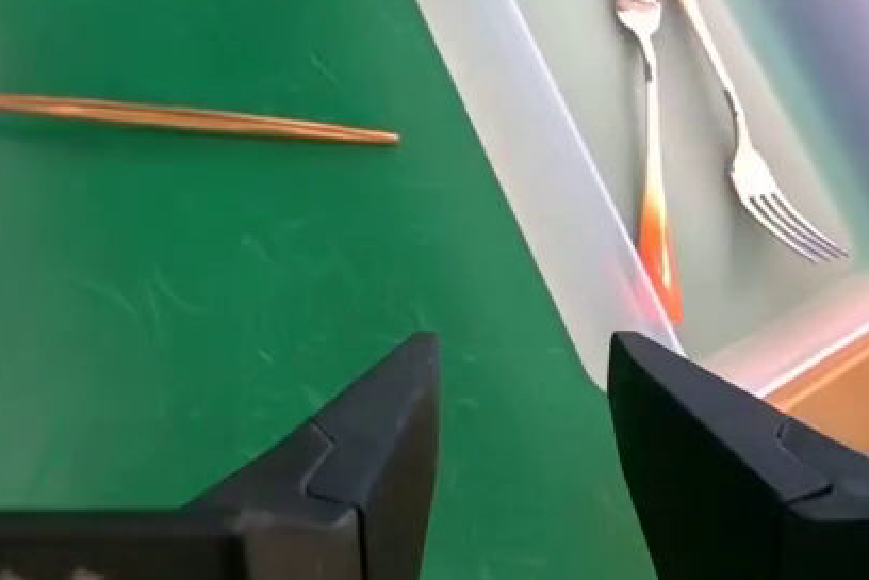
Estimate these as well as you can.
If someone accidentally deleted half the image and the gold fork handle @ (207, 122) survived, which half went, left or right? right
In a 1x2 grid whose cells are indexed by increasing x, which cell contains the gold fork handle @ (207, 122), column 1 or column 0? column 0
